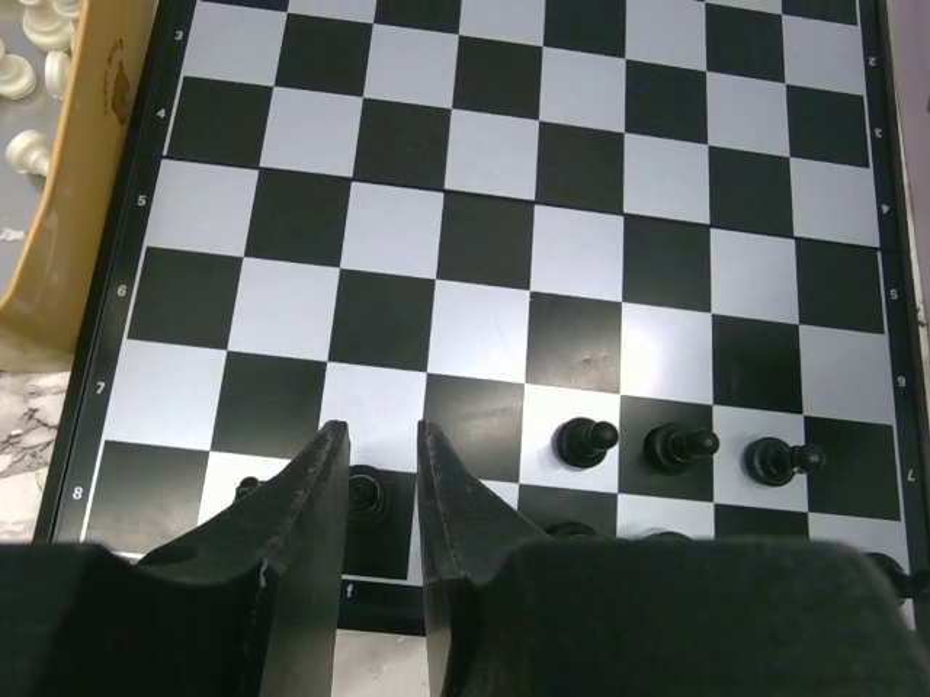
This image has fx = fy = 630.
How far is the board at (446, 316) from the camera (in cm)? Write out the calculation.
Actual size ≈ 27.9 cm
Opposite edges: (87, 316), (913, 316)
Size in the image = 913 - 87 = 826 px
Distance from the camera = focal length × actual size / size in the image = 630 × 27.9 / 826 = 21.3 cm
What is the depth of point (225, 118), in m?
0.216
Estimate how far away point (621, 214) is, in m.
0.218
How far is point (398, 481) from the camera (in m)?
0.192
